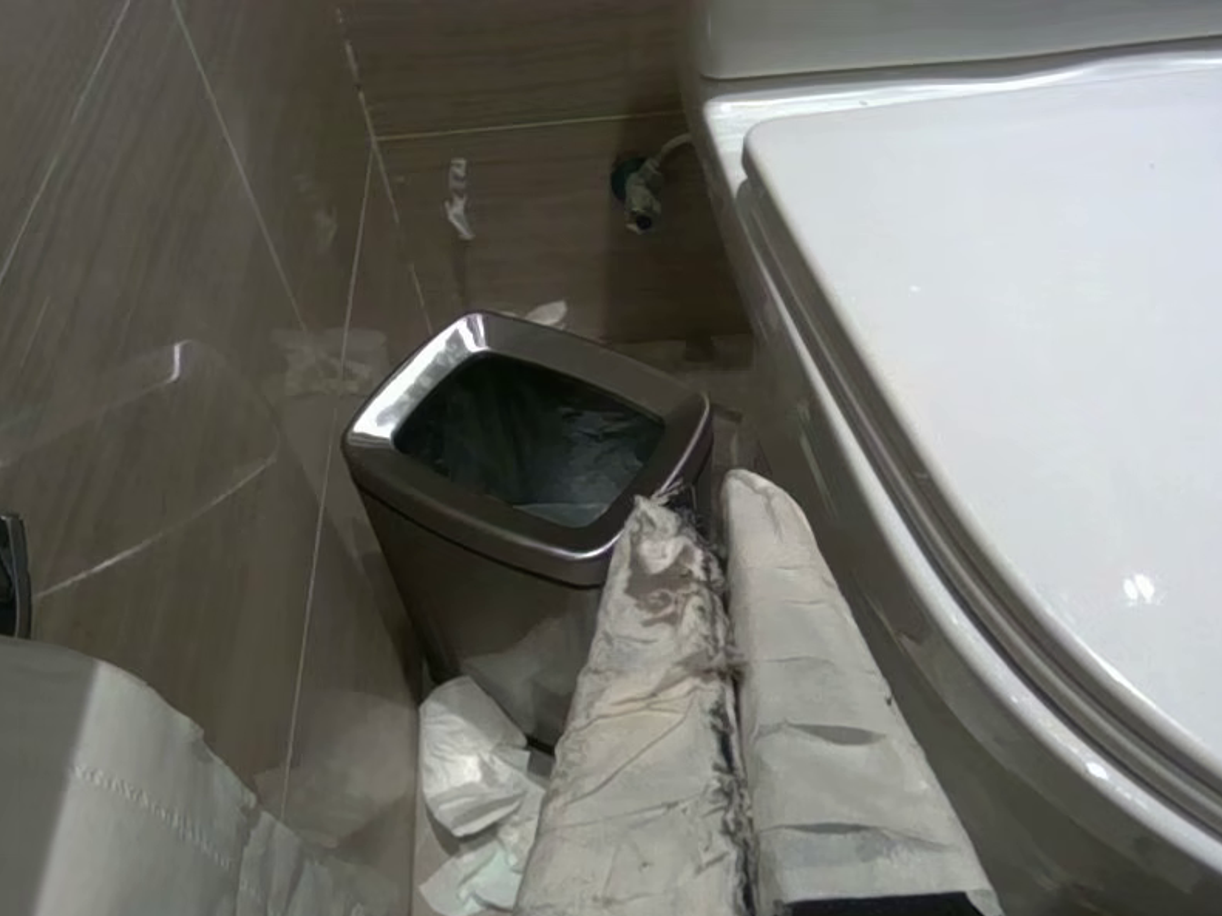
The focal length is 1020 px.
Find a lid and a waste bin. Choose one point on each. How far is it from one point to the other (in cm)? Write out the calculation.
Lid: at (1199, 295), depth ≈ 48.8 cm
Waste bin: at (512, 437), depth ≈ 80.6 cm
Difference in the image plane ≈ 36.4 cm
Depth difference = 80.6 - 48.8 = 31.8 cm
Total distance = √(difference in the image plane² + depth difference²) = √(36.4² + 31.8²) = 48.3 cm
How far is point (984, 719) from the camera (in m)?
0.441
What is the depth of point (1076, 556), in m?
0.418
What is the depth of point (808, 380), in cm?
54.7
